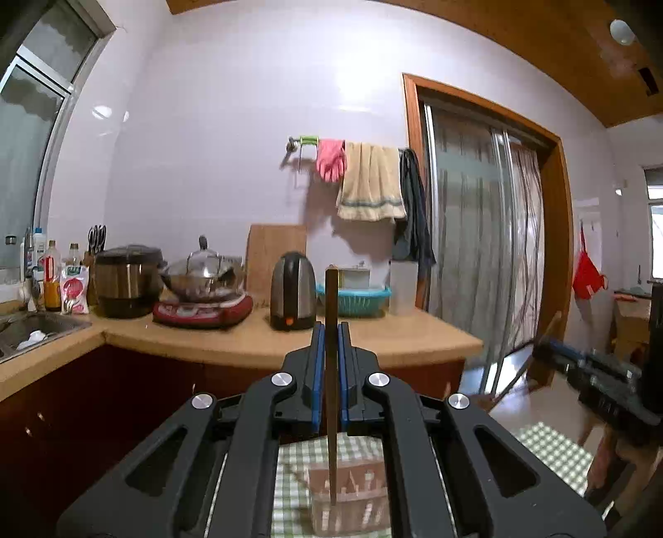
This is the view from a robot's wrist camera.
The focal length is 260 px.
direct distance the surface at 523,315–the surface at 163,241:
2488 millimeters
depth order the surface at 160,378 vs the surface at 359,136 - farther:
the surface at 359,136
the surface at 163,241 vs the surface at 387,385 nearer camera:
the surface at 387,385
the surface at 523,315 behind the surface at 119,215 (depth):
588 millimeters
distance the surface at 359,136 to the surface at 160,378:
1272 millimeters
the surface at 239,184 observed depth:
1084 millimeters
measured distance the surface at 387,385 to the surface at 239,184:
1178 millimeters
